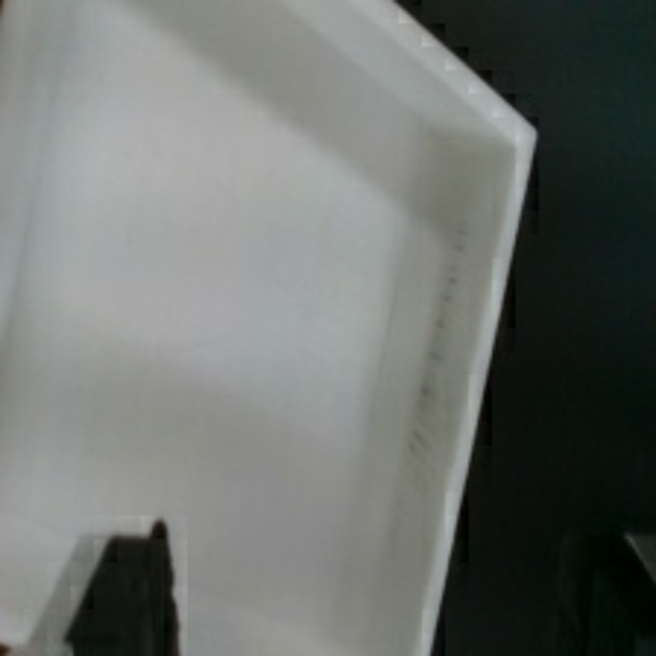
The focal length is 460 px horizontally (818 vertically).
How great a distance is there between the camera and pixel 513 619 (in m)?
0.200

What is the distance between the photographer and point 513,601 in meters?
0.198

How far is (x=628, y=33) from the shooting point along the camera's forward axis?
19.2 cm
